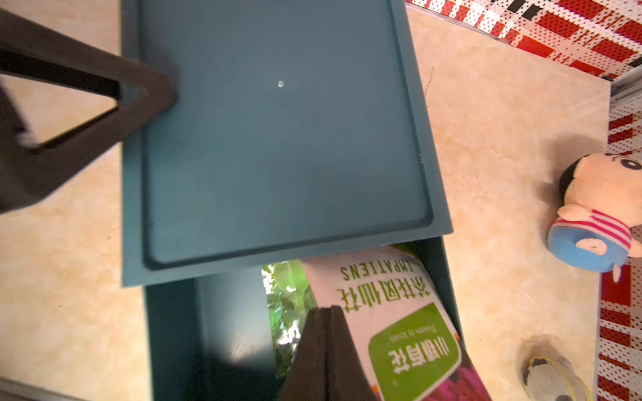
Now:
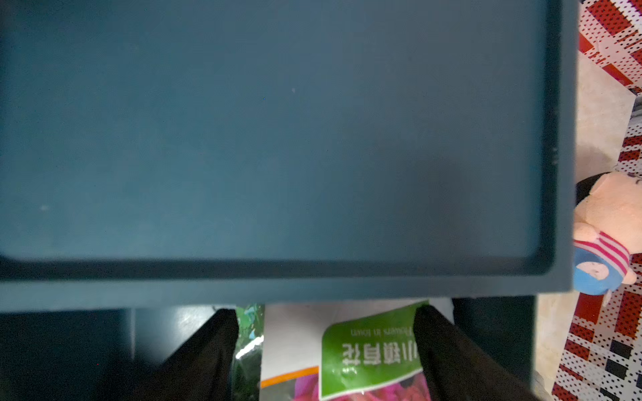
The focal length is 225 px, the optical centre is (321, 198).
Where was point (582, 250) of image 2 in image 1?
[577, 229]
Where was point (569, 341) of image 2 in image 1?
[604, 328]
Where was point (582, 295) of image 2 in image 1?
[602, 277]
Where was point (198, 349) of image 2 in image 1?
on the gripper
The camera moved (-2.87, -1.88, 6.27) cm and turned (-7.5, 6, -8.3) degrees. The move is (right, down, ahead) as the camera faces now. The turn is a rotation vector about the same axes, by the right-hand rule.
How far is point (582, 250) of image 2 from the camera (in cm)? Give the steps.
Same point in image 1: (577, 229)
Lens distortion: small
With the camera's turn undone = (577, 229) rotated by (7.5, -6, 8.3) degrees = (521, 229)
Shift in x = 521 - 582 = -61 px
Pixels from centre = 521 - 321 = 200 px
Depth = (focal length * move right - pixels from centre * move ahead) / shift = (225 * (-2.87) - 200 * 6.27) / (-61) = (-645.75 - 1254) / (-61) = -1899.75 / (-61) = 31.1 cm
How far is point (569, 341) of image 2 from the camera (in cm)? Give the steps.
Same point in image 1: (604, 328)
Lens distortion: small, but non-square pixels can throw off triangulation
Estimated depth: about 39.5 cm
